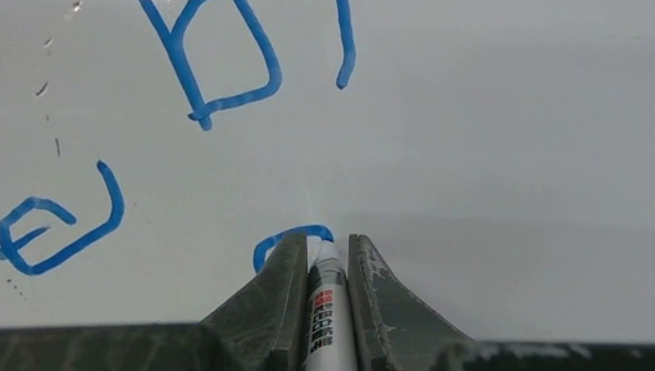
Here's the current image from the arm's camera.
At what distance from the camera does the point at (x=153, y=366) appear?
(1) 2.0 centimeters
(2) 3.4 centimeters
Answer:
(2) 3.4 centimeters
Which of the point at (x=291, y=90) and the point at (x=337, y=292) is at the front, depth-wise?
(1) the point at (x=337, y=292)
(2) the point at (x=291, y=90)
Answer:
(1) the point at (x=337, y=292)
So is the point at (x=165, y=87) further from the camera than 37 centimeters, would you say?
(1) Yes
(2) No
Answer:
(2) No
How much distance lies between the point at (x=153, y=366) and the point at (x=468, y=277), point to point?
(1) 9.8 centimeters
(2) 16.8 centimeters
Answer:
(2) 16.8 centimeters
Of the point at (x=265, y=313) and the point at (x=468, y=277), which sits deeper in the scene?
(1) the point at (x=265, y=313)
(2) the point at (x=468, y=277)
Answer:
(2) the point at (x=468, y=277)
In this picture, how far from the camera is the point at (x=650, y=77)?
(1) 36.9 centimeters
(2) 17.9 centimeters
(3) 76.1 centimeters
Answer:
(2) 17.9 centimeters
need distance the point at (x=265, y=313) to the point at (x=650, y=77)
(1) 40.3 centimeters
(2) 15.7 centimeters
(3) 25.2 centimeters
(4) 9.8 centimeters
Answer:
(2) 15.7 centimeters
